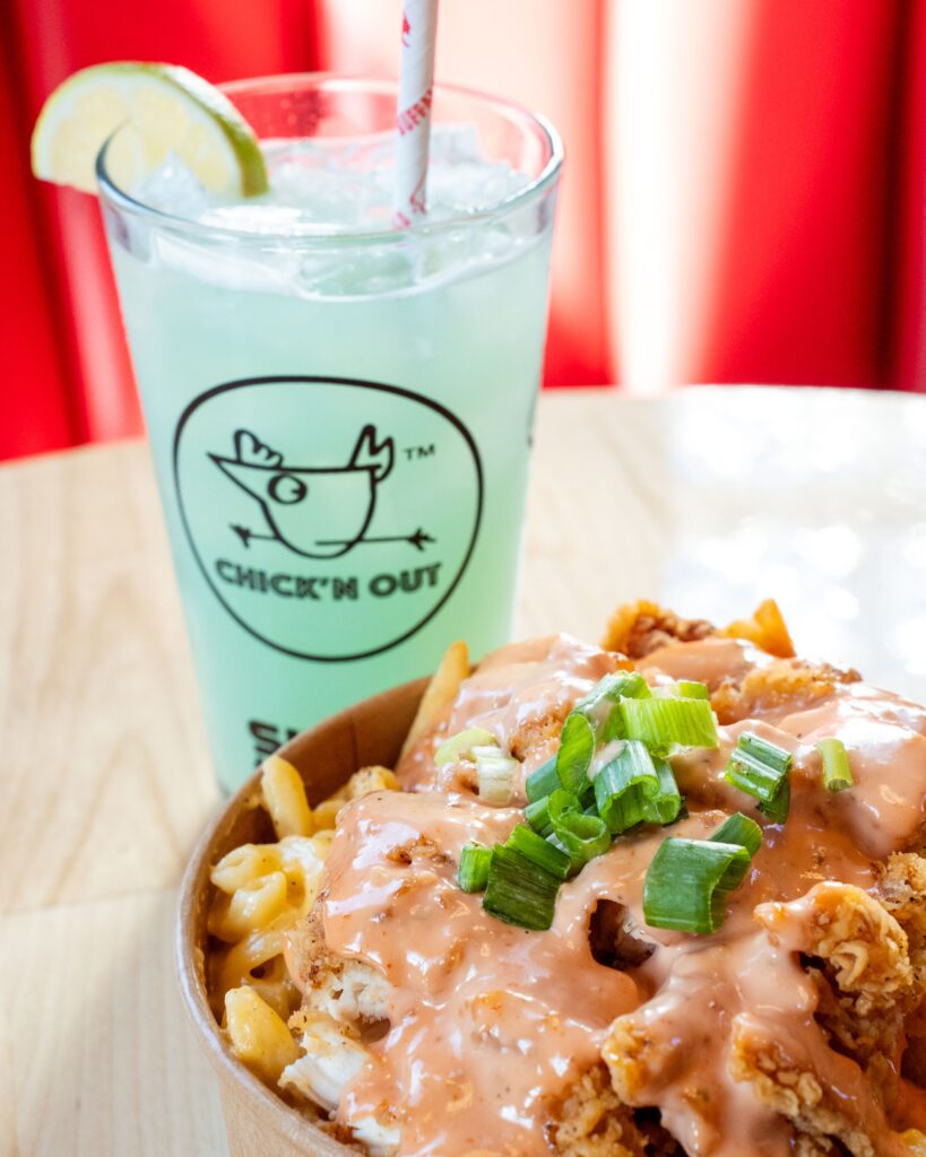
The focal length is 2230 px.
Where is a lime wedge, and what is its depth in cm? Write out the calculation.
Location: (146, 129)
Endpoints: (40, 119), (259, 147)
Size in the image = √((259 − 40)² + (147 − 119)²) = 221 px
True size ≈ 4.3 cm
Depth = focal length × true size / size in the image = 2230 × 4.3 / 221 = 43.4 cm
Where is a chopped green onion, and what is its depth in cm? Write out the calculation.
Location: (692, 884)
Endpoints: (646, 921), (740, 845)
Size in the image = √((740 − 646)² + (921 − 845)²) = 121 px
True size ≈ 1.8 cm
Depth = focal length × true size / size in the image = 2230 × 1.8 / 121 = 33.2 cm
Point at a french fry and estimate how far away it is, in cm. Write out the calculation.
Location: (439, 692)
Endpoints: (400, 758), (466, 644)
Size in the image = √((466 − 400)² + (758 − 644)²) = 132 px
True size ≈ 2.3 cm
Depth = focal length × true size / size in the image = 2230 × 2.3 / 132 = 38.9 cm
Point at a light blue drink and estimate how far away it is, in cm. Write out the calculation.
Location: (338, 401)
Endpoints: (234, 783), (373, 89)
Size in the image = √((373 − 234)² + (783 − 89)²) = 708 px
True size ≈ 13.7 cm
Depth = focal length × true size / size in the image = 2230 × 13.7 / 708 = 43.2 cm
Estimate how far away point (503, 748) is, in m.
0.36
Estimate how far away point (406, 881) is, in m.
0.34
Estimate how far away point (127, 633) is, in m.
0.53
